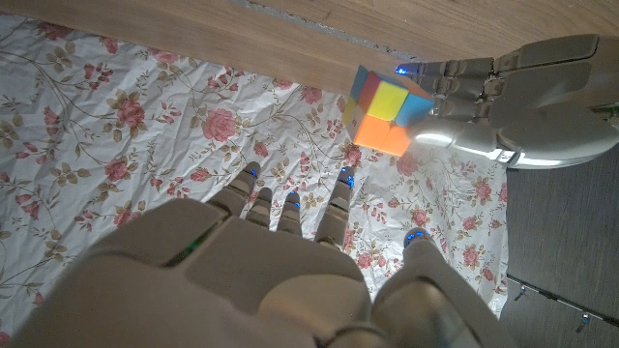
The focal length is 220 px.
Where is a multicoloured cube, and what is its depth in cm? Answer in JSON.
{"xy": [390, 102], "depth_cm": 16.3}
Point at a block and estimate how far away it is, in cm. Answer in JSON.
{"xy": [397, 143], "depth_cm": 18.1}
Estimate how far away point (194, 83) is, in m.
0.534
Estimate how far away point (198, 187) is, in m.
0.552
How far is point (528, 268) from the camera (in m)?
1.528
